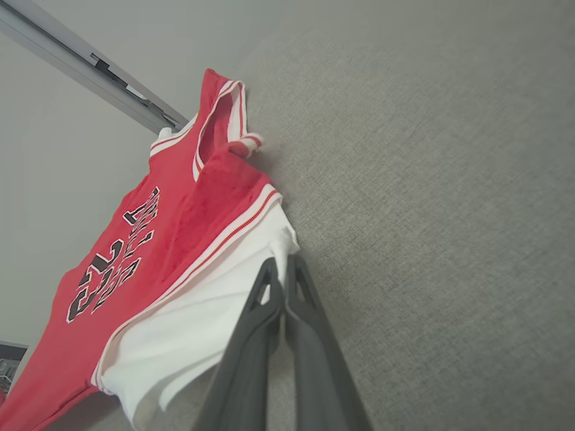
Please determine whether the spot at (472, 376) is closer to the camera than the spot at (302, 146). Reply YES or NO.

YES

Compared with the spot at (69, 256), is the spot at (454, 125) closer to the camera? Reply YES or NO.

YES

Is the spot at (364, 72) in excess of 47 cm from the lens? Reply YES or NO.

NO

